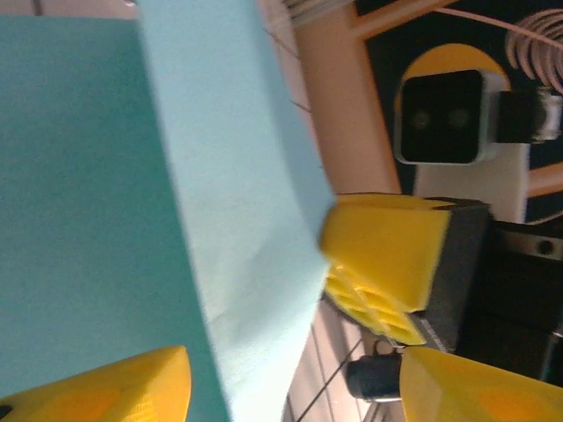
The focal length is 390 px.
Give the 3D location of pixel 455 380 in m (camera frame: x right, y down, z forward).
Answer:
(0.033, 0.032, 0.071)

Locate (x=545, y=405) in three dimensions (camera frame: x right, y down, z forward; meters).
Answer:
(0.045, 0.033, 0.063)

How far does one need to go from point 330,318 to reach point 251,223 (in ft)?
1.576

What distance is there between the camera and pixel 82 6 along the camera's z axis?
273 mm

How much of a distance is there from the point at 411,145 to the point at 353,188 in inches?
21.22

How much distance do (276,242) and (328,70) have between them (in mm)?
708

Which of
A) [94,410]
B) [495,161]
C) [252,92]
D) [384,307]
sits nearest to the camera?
[94,410]

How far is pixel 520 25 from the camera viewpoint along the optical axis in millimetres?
627

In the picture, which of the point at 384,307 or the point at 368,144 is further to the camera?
the point at 368,144

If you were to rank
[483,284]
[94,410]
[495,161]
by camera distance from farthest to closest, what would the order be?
[495,161] > [483,284] > [94,410]

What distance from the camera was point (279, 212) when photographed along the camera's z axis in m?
0.105

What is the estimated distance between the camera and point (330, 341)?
53.1 cm

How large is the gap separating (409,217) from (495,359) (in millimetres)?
74

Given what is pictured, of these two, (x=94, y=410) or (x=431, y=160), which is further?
(x=431, y=160)

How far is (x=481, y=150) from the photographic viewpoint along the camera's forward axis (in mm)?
172

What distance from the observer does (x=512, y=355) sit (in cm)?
14.2

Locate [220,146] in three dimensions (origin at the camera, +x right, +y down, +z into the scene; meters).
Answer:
(-0.014, -0.015, 0.091)

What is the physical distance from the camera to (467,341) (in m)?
0.153

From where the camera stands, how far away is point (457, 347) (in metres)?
0.154

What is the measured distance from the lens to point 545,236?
0.509 feet

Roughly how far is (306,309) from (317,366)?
0.389 m

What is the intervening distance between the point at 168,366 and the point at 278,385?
6.0 cm

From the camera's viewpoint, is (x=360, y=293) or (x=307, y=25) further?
(x=307, y=25)
